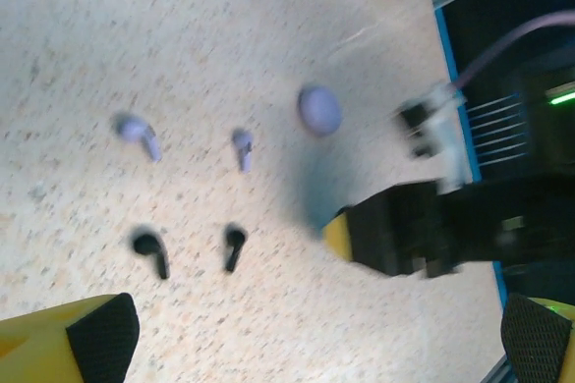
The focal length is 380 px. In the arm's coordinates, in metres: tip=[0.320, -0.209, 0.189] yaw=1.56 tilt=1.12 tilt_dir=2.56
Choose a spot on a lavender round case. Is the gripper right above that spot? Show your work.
Lavender round case: pixel (320, 110)
Spot straight below the gripper: (77, 320)
Gap right in the image ≈ 0.162 m
Gap up in the image ≈ 0.193 m
Image right, in the arm's axes = (cos(yaw), sin(yaw)) = (cos(1.56), sin(1.56)) = (0.011, 1.000)
Image up, in the arm's axes = (-sin(yaw), cos(yaw)) = (-1.000, 0.011)
Move = gap right × image right + gap up × image up = 0.162 × (0.011, 1.000) + 0.193 × (-1.000, 0.011) = (-0.191, 0.164) m
New position = tip + move = (0.320, -0.209) + (-0.191, 0.164) = (0.129, -0.045) m
Distance to move = √((-0.191)² + 0.164²) = 0.252 m
Lined up (within 0.02 m)? 0.252 ≥ 0.02, so no
